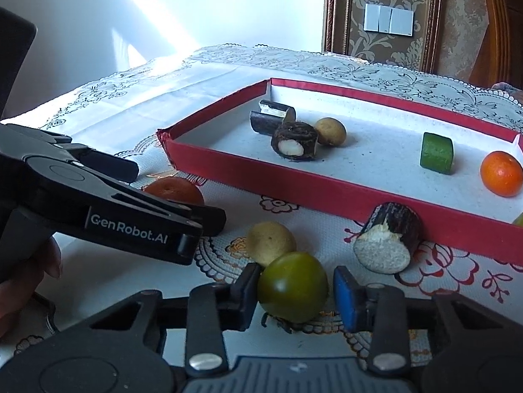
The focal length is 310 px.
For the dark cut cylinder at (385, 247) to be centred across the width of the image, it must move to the left.
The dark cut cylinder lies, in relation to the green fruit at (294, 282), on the right side of it in the image.
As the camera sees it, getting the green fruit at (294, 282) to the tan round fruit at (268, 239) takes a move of 1.4 centimeters left, 1.1 centimeters up and 4.7 centimeters forward.
